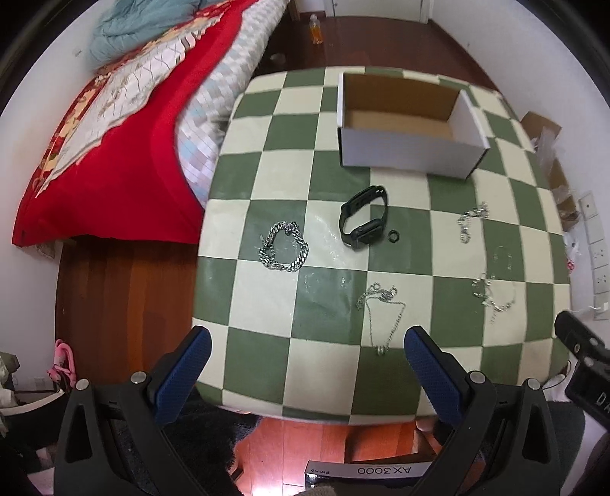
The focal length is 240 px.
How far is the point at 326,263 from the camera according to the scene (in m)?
0.252

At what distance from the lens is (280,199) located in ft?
0.917

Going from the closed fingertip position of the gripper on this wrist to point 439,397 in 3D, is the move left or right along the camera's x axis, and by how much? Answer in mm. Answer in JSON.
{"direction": "right", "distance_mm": 52}

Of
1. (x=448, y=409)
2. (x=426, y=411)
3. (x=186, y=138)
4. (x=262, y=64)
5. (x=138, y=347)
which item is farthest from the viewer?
(x=262, y=64)

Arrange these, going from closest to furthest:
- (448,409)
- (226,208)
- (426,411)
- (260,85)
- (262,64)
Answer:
(448,409) → (426,411) → (226,208) → (260,85) → (262,64)

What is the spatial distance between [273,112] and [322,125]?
3.59 inches

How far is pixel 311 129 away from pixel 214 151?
16.6 centimetres

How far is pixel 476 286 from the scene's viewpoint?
217mm

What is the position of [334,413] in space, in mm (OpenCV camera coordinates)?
(30, 166, 211)

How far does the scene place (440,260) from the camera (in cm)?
23.2

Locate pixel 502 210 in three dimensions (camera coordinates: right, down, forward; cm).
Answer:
(26.6, -6.6, 23.0)

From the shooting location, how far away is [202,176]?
1.179 feet

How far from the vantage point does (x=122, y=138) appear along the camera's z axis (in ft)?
1.033

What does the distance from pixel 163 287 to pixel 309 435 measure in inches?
28.66

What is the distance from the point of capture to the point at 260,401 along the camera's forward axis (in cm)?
22.5

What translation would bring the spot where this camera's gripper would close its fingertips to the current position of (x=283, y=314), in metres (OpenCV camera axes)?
(-0.025, 0.025, 0.115)

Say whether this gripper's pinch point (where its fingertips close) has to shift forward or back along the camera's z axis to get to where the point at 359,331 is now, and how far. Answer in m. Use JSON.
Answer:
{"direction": "forward", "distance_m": 0.099}

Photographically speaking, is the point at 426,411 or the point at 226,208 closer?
the point at 426,411

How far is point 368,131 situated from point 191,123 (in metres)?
0.308

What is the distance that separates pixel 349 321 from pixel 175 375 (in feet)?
0.623

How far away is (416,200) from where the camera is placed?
252 millimetres

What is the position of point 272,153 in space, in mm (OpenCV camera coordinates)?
(-47, -146, 299)

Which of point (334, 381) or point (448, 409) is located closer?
point (448, 409)

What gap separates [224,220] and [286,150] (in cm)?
12.7

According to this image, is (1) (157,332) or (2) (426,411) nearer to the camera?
(2) (426,411)

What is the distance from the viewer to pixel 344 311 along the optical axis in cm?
23.7

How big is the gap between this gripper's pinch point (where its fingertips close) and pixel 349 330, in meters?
0.117
